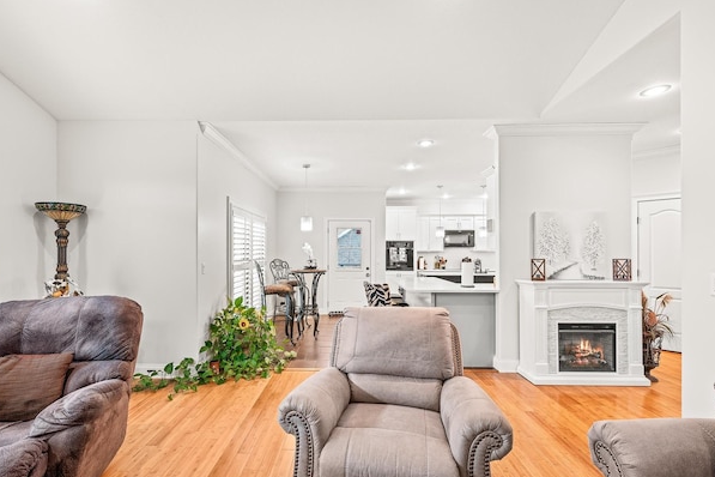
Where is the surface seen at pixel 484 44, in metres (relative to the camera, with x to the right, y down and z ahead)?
(0.98, -1.50, 3.05)

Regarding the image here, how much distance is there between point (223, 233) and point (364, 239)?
11.9 ft

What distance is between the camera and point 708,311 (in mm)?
2049

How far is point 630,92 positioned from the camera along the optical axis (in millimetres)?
3398

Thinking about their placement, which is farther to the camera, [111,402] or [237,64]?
[237,64]

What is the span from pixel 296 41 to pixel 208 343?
2.96 m

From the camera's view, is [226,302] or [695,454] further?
[226,302]

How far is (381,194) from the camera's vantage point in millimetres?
7801

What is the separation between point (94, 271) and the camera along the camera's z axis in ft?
12.5

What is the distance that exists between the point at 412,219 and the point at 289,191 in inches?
106

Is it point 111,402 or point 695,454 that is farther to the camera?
point 111,402

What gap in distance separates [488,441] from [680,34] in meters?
2.58

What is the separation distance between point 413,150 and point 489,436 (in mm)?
4014

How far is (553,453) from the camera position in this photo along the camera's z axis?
2507mm

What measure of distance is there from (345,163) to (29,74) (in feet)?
12.0

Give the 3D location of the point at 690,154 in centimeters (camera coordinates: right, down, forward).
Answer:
(182, -46, 218)

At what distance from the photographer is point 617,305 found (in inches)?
153

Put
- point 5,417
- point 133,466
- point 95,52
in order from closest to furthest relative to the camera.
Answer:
point 5,417 → point 133,466 → point 95,52

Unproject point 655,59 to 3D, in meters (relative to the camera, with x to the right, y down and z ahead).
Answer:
(2.14, -1.29, 2.86)

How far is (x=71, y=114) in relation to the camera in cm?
376

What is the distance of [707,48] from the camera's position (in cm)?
207

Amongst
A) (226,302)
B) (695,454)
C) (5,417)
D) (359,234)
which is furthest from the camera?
(359,234)

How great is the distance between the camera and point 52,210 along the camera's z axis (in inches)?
135
